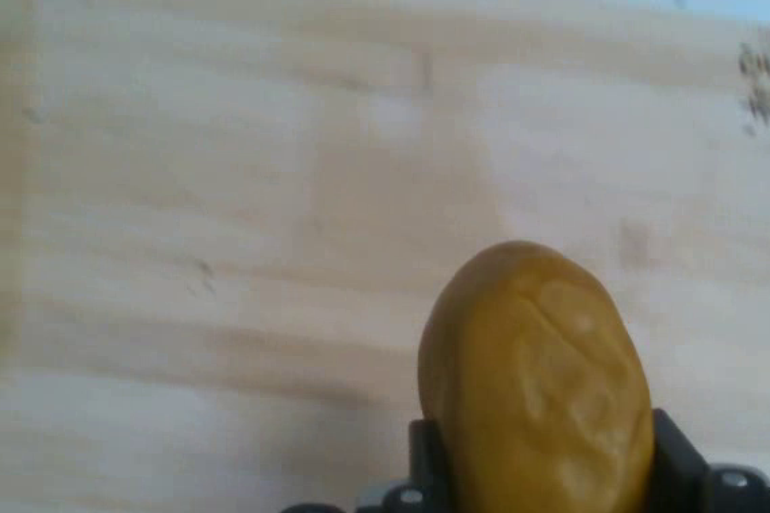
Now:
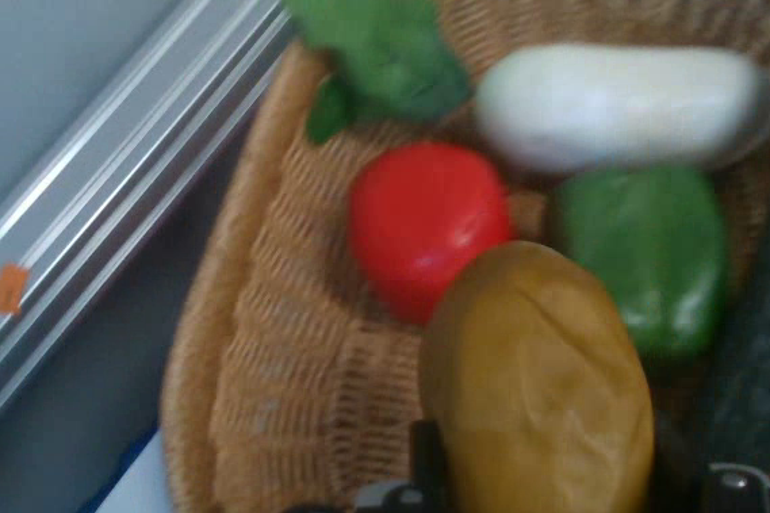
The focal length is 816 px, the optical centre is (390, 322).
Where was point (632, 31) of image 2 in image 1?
out of view
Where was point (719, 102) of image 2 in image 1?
out of view
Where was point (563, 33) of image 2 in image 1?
out of view
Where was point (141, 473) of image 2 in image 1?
out of view
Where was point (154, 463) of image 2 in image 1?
out of view
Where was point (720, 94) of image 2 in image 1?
out of view
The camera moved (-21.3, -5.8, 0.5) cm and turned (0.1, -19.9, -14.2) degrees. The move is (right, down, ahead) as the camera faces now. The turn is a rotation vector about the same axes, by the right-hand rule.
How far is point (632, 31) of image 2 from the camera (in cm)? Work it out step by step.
Same point in image 1: out of view, so can't triangulate
Estimated depth ~ 37.5 cm
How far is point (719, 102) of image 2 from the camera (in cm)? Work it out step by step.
Same point in image 1: out of view, so can't triangulate
Estimated depth ~ 32.3 cm
